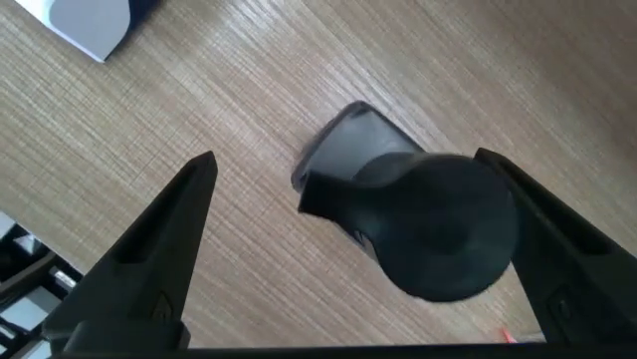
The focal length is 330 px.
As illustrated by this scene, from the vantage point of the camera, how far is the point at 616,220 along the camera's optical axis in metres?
0.212

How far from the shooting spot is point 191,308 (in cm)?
19.8

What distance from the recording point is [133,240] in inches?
3.15

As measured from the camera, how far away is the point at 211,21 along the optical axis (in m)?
0.184

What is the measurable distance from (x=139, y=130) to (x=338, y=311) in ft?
0.523

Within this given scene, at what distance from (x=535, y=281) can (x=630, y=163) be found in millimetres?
191

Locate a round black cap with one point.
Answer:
(444, 239)

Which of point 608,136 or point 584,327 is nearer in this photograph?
point 584,327

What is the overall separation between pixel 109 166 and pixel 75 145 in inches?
0.86

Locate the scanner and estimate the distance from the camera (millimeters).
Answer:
(90, 20), 163 millimeters

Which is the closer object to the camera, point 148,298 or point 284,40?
point 148,298

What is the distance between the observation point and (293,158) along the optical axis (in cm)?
19.1

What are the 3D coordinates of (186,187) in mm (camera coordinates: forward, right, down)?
(100, -40, 3)

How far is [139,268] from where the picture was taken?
0.072 meters

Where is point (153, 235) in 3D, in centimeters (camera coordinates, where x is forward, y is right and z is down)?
(8.4, -4.2, 1.5)

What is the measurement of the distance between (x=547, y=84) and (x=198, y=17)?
0.214 meters

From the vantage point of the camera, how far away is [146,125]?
0.596 ft

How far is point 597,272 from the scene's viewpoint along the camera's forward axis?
0.070 metres
